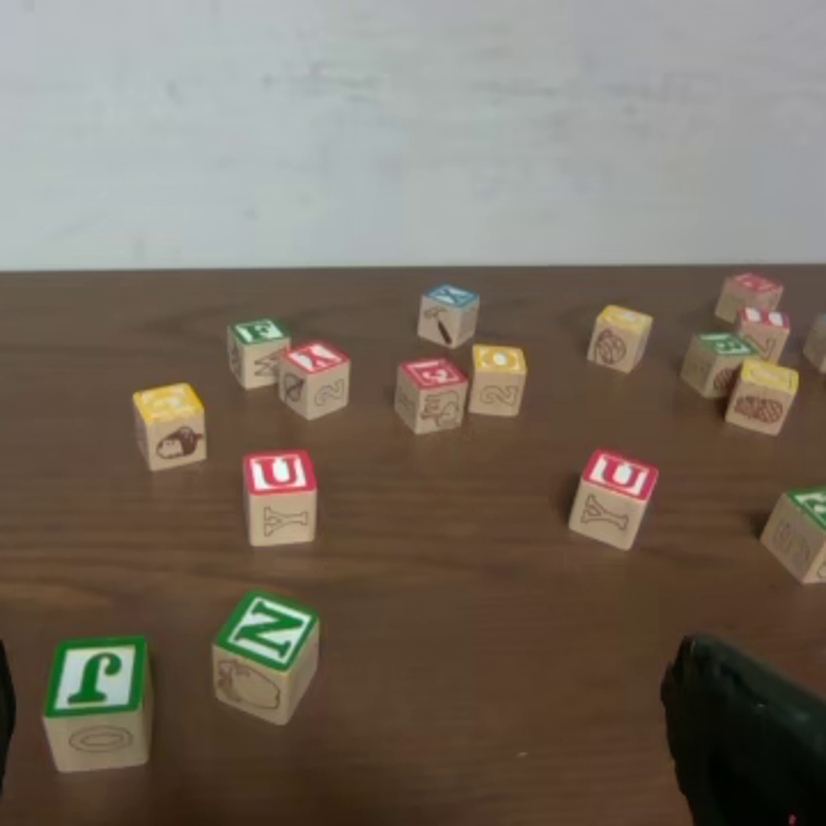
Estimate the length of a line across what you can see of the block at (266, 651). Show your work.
Physical size ~ 4.0 cm
Edge pixels: (244, 709), (286, 602)
Size in pixels = sqrt((286 - 244)**2 + (709 - 602)**2) = 115 px
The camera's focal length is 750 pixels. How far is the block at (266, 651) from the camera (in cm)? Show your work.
Distance = focal length * physical size / size in pixels = 750 * 4.0 / 115 = 26.1 cm
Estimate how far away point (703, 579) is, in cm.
33.3
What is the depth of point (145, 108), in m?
0.533
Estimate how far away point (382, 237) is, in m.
0.609
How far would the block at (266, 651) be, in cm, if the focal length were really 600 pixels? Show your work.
Distance = focal length * physical size / size in pixels = 600 * 4.0 / 115 = 20.9 cm
